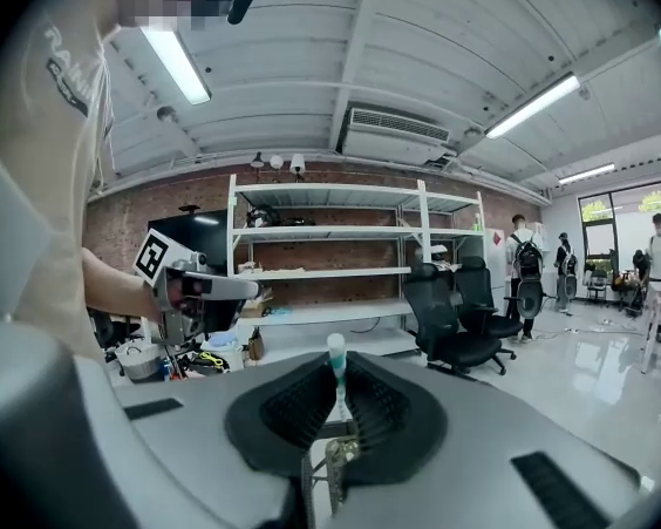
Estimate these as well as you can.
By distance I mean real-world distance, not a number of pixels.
range the point at (493, 191) to the point at (328, 190):
11.9 ft
camera depth of the point at (388, 242):
7.8 ft
point-to-point distance the point at (270, 334)–the point at (313, 239):
4.4 ft
the point at (328, 190)/the point at (493, 191) farther from lens:
the point at (493, 191)
viewer distance to the point at (351, 329):
7.5 ft
camera distance the point at (270, 334) minus the point at (258, 170):
1.1 ft
